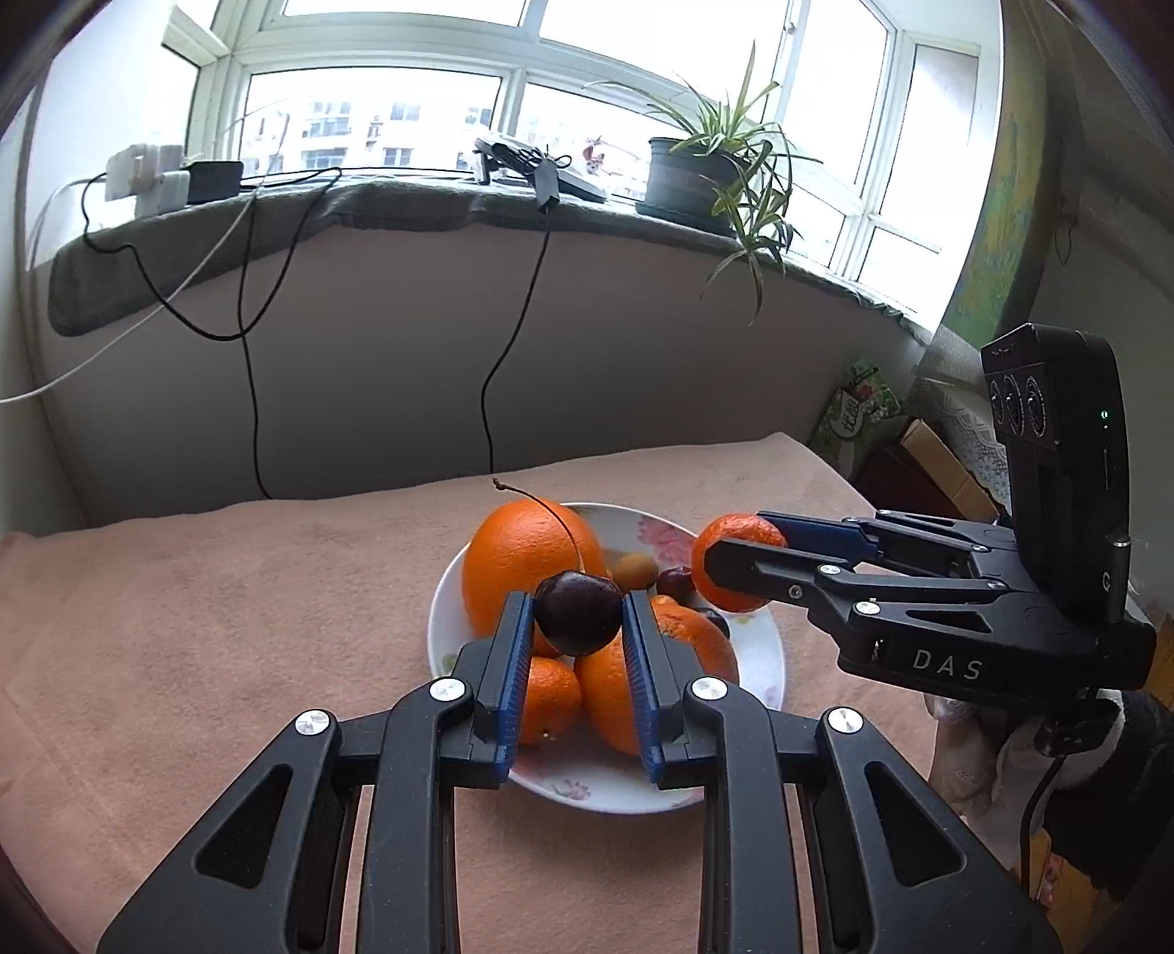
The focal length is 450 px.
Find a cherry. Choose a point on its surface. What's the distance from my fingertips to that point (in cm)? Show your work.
Where the fingertips would meet: pixel (577, 605), depth ≈ 13.1 cm
Cherry: pixel (578, 613), depth ≈ 11.5 cm
Ahead = object depth − fingertip depth = 11.5 − 13.1 = -1.6 cm
Right of the fingertips ≈ 0.0 cm
Down from the fingertips ≈ -0.2 cm
Distance = √(ahead² + right² + down²) = √((-1.6)² + 0.0² + (-0.2)²) = 1.6 cm
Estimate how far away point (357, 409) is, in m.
0.376
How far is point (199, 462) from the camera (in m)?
0.318
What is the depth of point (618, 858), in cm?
14.1
